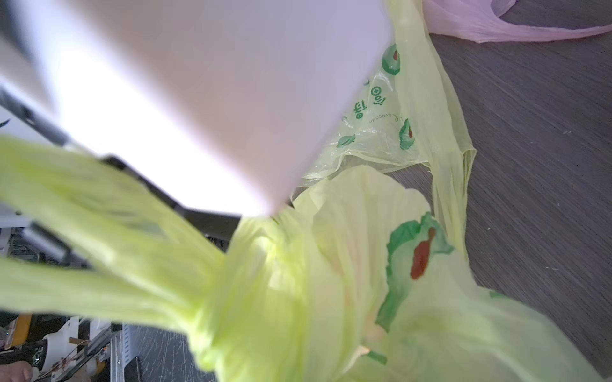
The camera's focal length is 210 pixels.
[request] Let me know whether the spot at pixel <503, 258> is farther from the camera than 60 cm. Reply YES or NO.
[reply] NO
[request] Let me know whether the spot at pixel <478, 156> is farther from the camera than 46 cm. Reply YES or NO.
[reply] NO
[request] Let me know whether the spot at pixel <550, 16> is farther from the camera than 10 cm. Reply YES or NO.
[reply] YES
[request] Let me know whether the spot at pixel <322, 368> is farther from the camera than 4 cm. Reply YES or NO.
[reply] YES
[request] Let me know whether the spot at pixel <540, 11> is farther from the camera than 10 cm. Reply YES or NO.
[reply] YES
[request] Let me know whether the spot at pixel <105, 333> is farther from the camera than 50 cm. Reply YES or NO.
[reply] YES
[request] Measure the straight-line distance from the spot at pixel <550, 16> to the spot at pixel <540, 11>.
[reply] My estimate is 1.1 cm.
